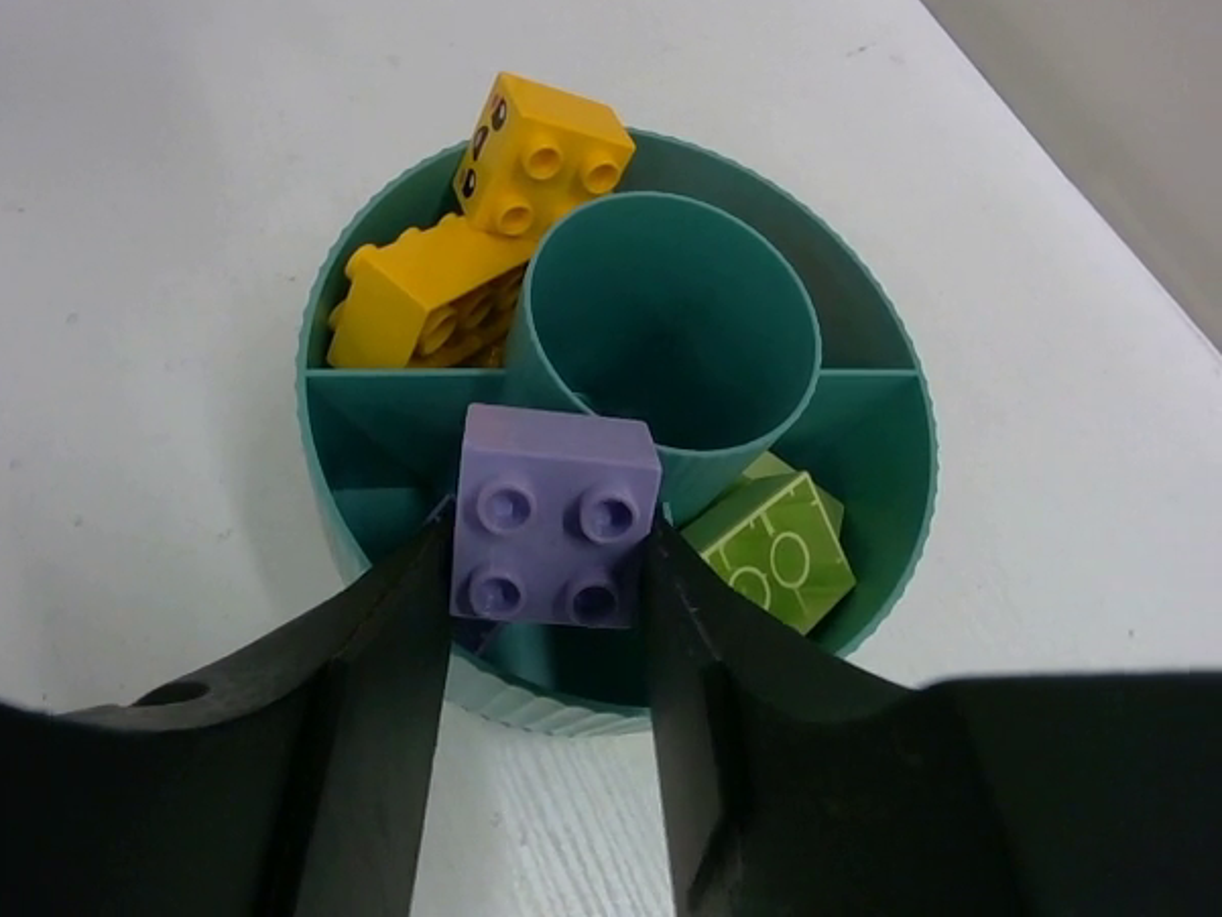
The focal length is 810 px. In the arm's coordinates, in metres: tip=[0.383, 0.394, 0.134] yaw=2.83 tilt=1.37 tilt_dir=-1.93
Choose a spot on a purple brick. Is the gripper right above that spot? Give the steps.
Purple brick: pixel (556, 484)
Going straight down, the gripper lands at: (547, 538)
Offset right in the picture ≈ -0.003 m
Offset up in the picture ≈ 0.000 m
Picture right, in the arm's axes = (cos(yaw), sin(yaw)) = (cos(2.83), sin(2.83)) = (-0.952, 0.307)
Picture up, in the arm's axes = (-sin(yaw), cos(yaw)) = (-0.307, -0.952)
Move = offset right * picture right + offset up * picture up = -0.003 * (-0.952, 0.307) + 0.000 * (-0.307, -0.952) = (0.003, -0.001) m
Goal = tip + move = (0.383, 0.394) + (0.003, -0.001) = (0.386, 0.393) m
Distance to move = sqrt(0.003^2 + (-0.001)^2) = 0.003 m
Lined up (within 0.02 m)? 0.003 < 0.02, so yes
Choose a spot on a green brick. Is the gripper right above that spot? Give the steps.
Green brick: pixel (767, 535)
Going straight down, the gripper lands at: (547, 538)
Offset right in the picture ≈ 0.055 m
Offset up in the picture ≈ 0.012 m
Picture right, in the arm's axes = (cos(yaw), sin(yaw)) = (cos(2.83), sin(2.83)) = (-0.952, 0.307)
Picture up, in the arm's axes = (-sin(yaw), cos(yaw)) = (-0.307, -0.952)
Move = offset right * picture right + offset up * picture up = 0.055 * (-0.952, 0.307) + 0.012 * (-0.307, -0.952) = (-0.056, 0.005) m
Goal = tip + move = (0.383, 0.394) + (-0.056, 0.005) = (0.327, 0.399) m
Distance to move = sqrt((-0.056)^2 + 0.005^2) = 0.056 m
Lined up (within 0.02 m)? 0.056 >= 0.02, so no
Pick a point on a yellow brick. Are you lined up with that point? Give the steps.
Yellow brick: pixel (552, 149)
Going straight down, the gripper lands at: (547, 538)
Offset right in the picture ≈ -0.002 m
Offset up in the picture ≈ 0.089 m
Picture right, in the arm's axes = (cos(yaw), sin(yaw)) = (cos(2.83), sin(2.83)) = (-0.952, 0.307)
Picture up, in the arm's axes = (-sin(yaw), cos(yaw)) = (-0.307, -0.952)
Move = offset right * picture right + offset up * picture up = -0.002 * (-0.952, 0.307) + 0.089 * (-0.307, -0.952) = (-0.025, -0.085) m
Goal = tip + move = (0.383, 0.394) + (-0.025, -0.085) = (0.358, 0.309) m
Distance to move = sqrt((-0.025)^2 + (-0.085)^2) = 0.089 m
Lined up (within 0.02 m)? 0.089 >= 0.02, so no
